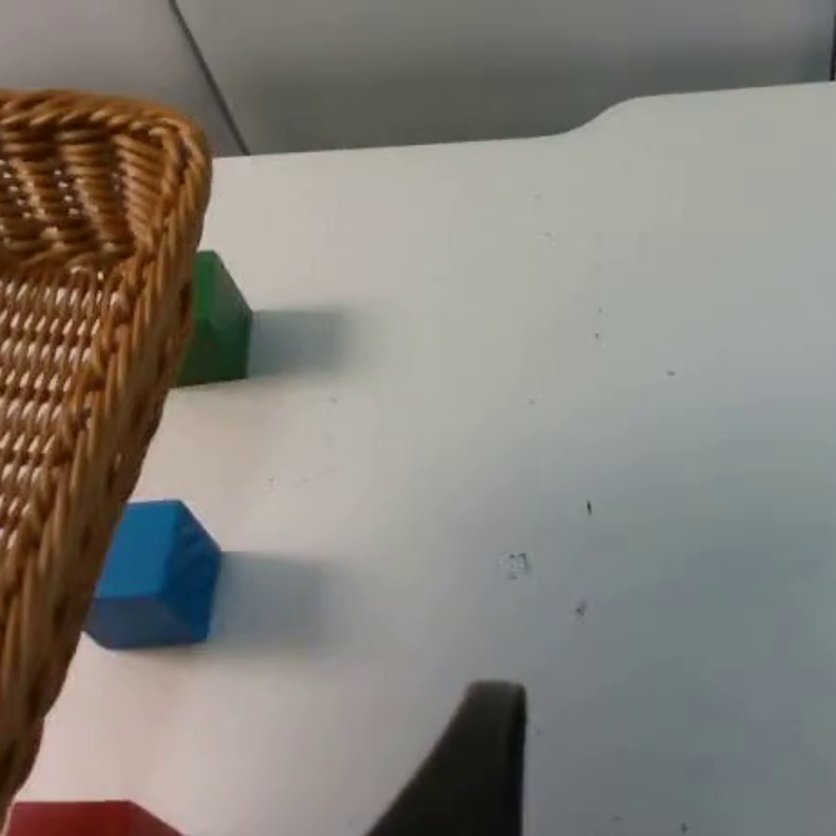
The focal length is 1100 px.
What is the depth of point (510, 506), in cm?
54.3
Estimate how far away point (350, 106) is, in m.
0.75
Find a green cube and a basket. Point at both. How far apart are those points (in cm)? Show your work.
Green cube: at (216, 325), depth ≈ 57.9 cm
Basket: at (62, 347), depth ≈ 37.2 cm
Offset across the image ≈ 3.7 cm
Depth offset = 57.9 − 37.2 = 20.7 cm
Distance = √(offset across the image² + depth offset²) = √(3.7² + 20.7²) = 21.0 cm
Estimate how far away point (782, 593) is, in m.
0.50
